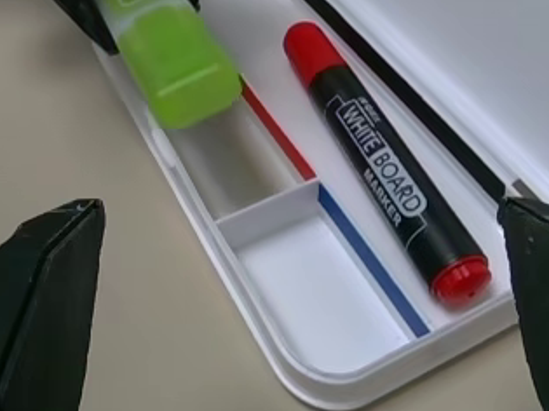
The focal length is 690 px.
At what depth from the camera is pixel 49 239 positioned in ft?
0.325

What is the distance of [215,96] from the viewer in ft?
0.640

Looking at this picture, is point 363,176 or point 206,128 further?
point 206,128

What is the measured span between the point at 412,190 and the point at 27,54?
16.4 centimetres

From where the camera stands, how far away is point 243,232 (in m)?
0.205

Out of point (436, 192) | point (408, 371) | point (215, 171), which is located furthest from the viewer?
point (215, 171)

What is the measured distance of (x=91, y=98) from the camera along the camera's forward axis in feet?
0.825

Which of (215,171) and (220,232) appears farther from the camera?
(215,171)

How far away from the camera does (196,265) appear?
206 millimetres

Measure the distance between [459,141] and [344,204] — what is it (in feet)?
0.145

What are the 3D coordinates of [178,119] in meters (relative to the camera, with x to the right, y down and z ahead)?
(-0.028, -0.025, 0.195)

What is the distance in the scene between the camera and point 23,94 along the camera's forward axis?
0.832ft

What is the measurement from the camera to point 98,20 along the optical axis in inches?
8.30

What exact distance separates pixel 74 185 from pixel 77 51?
0.070 m

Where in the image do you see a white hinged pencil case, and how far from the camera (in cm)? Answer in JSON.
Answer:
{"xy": [363, 342], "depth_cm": 18.5}

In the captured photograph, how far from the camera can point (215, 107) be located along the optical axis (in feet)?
0.648

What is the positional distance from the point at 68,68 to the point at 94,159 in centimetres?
5.1

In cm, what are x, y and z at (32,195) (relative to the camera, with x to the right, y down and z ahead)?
(-8.0, -0.3, 22.3)
